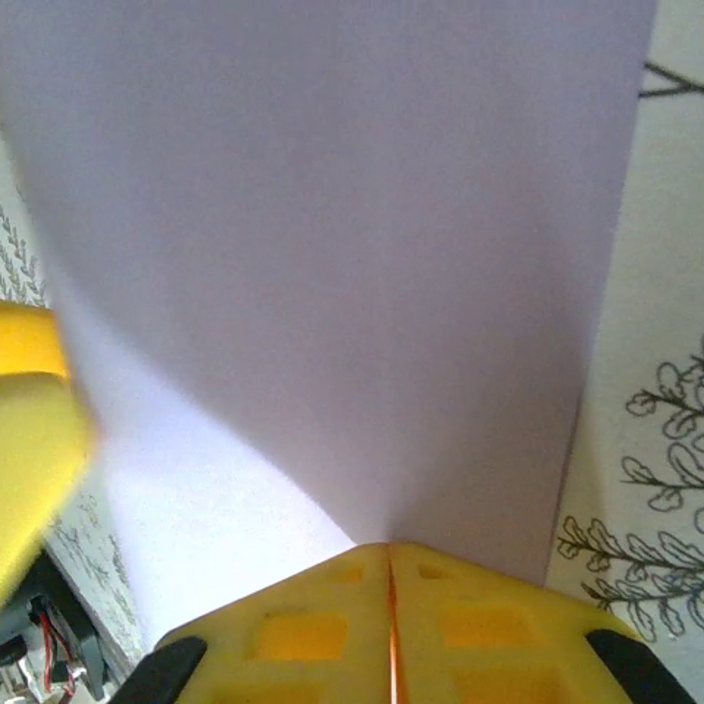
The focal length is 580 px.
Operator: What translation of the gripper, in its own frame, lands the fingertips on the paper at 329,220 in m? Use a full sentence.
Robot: The arm brings its fingertips to the paper at 329,220 by translating the gripper 0.009 m left, 0.055 m up and 0.008 m forward.
